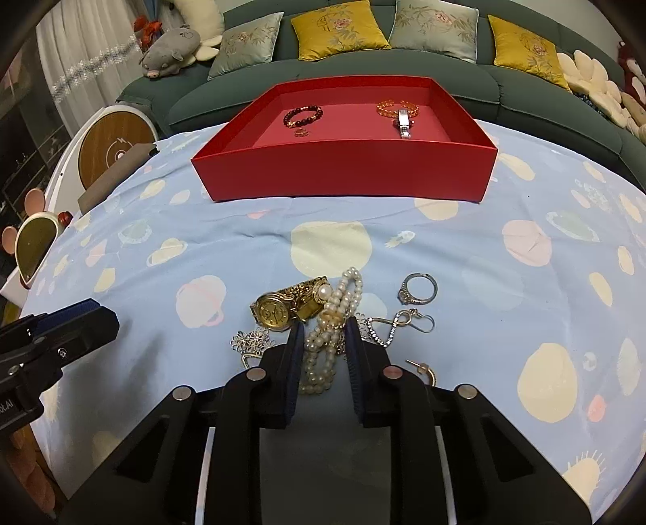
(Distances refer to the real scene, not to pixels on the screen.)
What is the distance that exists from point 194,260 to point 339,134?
0.209m

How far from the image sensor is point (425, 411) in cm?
5.7

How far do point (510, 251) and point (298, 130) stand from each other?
264 mm

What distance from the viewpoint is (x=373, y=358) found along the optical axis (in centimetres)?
8.5

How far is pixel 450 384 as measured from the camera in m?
0.098

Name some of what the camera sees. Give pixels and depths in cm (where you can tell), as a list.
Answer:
- hooked earring [404,319]: 12.4 cm
- pearl strand [331,319]
- gold hoop [424,370]
- stone ring [420,289]

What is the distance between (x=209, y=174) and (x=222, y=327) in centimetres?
12.9

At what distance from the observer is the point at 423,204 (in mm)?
171

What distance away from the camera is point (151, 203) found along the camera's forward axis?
0.820 feet

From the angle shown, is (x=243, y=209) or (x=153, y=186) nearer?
(x=243, y=209)

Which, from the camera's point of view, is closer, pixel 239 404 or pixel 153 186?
pixel 239 404

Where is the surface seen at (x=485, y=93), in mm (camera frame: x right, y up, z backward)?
(524, 545, -534)

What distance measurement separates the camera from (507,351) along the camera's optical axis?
9.9cm

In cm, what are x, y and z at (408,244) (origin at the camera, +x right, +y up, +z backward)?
(5.4, 1.1, -15.1)

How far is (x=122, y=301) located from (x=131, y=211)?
157 mm

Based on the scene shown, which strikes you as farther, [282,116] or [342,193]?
[282,116]

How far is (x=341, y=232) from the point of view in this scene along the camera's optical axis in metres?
0.160

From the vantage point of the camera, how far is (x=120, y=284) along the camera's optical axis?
0.175 meters
